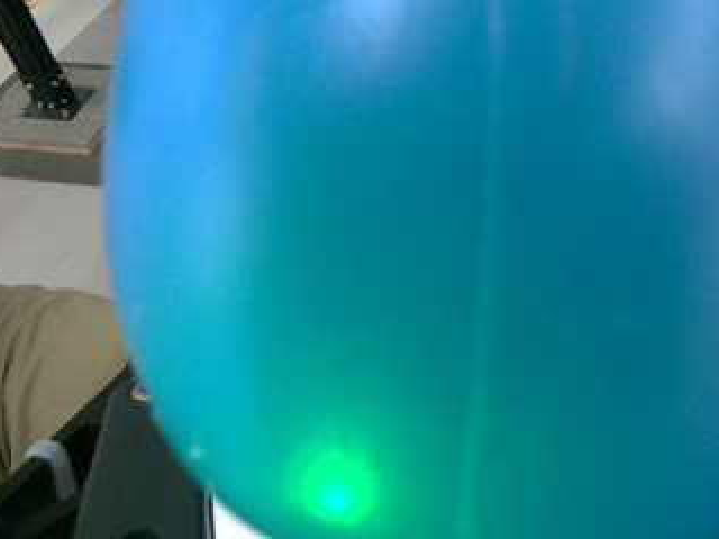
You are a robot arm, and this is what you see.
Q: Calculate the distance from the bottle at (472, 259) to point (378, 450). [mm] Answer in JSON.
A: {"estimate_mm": 23}
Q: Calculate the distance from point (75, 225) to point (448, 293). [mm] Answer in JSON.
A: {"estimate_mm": 1343}
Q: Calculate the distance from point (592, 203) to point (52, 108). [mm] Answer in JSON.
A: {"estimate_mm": 1804}
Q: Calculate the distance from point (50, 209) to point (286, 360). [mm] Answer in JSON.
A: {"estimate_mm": 1412}
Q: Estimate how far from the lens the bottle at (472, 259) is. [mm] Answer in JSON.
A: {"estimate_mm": 46}
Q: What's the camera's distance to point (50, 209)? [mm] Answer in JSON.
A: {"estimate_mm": 1221}
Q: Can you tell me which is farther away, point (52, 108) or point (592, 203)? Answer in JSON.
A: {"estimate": "point (52, 108)"}
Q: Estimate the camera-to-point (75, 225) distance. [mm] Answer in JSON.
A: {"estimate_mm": 1183}
